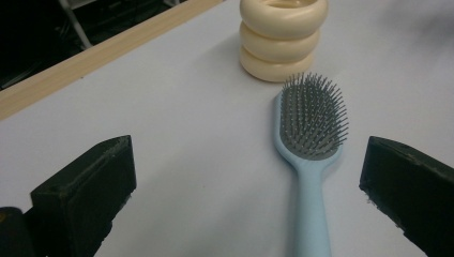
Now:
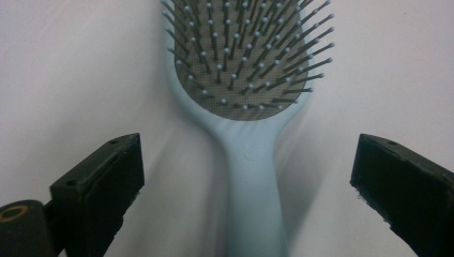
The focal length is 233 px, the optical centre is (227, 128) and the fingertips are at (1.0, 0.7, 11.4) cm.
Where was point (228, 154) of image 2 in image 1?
[299, 173]
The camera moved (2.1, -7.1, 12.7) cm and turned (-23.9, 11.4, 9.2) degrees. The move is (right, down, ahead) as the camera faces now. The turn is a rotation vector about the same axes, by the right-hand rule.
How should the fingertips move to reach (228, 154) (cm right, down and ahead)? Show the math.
Match in image 1: (299, 173)
Lens distortion: small
With the camera's turn undone = (299, 173) rotated by (23.9, -11.4, -9.2) degrees = (249, 66)
Shift in y = 66 - 154 = -88 px
Pixels from centre = 66 - 128 = -62 px
Depth = (focal length × move down - pixels from centre × move ahead) / shift = (233 × (-7.1) - (-62) × 12.7) / (-88) = (-1654.3 - (-787.4)) / (-88) = -866.9 / (-88) = 9.9 cm
Right of the camera = (x - centre x) × depth / focal length = (228 - 227) × 9.9 / 233 = 0.0 cm
Down from the camera = (y - centre y) × depth / focal length = (154 - 128) × 9.9 / 233 = 1.1 cm
From the fingertips = (right, down, depth) - fingertips = (0.0, 1.1, 9.9) - (1.0, 0.7, 11.4) = (-1.0, 0.4, -1.5) cm
Would closing now pinch that exact spot? yes
